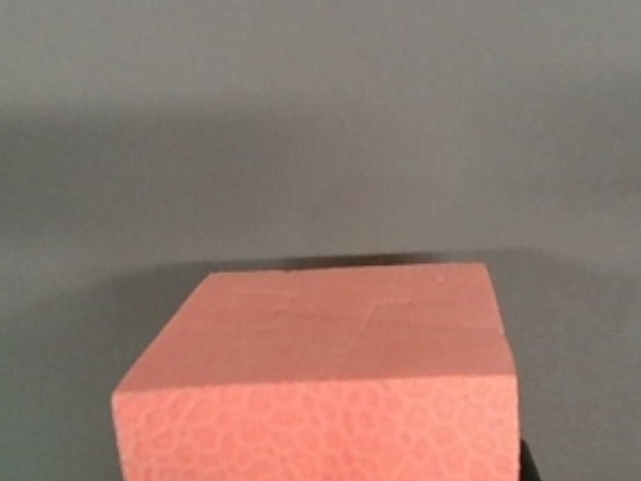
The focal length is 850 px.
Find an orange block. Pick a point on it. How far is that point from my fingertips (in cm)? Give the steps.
Where the fingertips would meet: pixel (340, 473), depth ≈ 16.4 cm
Orange block: pixel (315, 418), depth ≈ 12.0 cm
Forward = object depth − fingertip depth = 12.0 − 16.4 = -4.4 cm
Right of the fingertips ≈ -0.1 cm
Down from the fingertips ≈ -2.4 cm
Distance = √(forward² + right² + down²) = √((-4.4)² + (-0.1)² + (-2.4)²) = 5.0 cm
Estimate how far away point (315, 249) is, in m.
0.201
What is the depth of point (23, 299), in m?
0.201
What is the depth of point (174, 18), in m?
0.187
